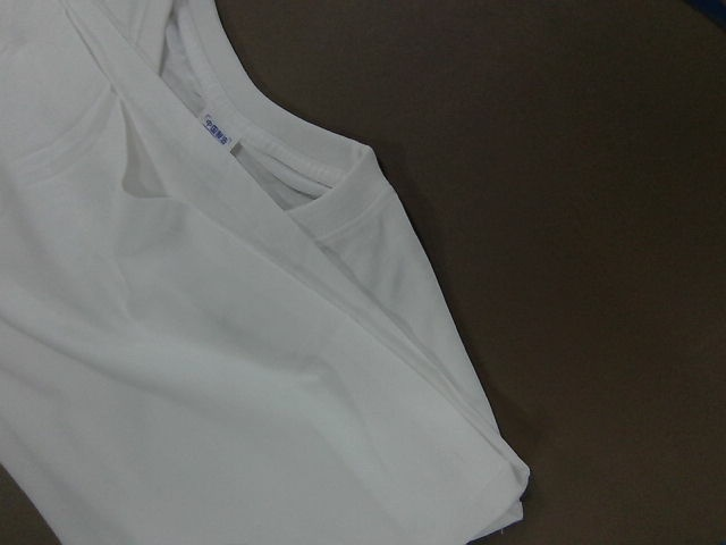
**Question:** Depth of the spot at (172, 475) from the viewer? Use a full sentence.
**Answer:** From the viewpoint of this photo, the spot at (172, 475) is 35.5 cm away.

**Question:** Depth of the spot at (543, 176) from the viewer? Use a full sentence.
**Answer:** From the viewpoint of this photo, the spot at (543, 176) is 25.3 cm away.

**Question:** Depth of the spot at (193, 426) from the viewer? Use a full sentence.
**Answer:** From the viewpoint of this photo, the spot at (193, 426) is 34.2 cm away.

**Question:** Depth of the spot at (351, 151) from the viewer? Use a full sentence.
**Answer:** From the viewpoint of this photo, the spot at (351, 151) is 28.2 cm away.

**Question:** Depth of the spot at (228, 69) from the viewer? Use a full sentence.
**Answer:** From the viewpoint of this photo, the spot at (228, 69) is 29.9 cm away.

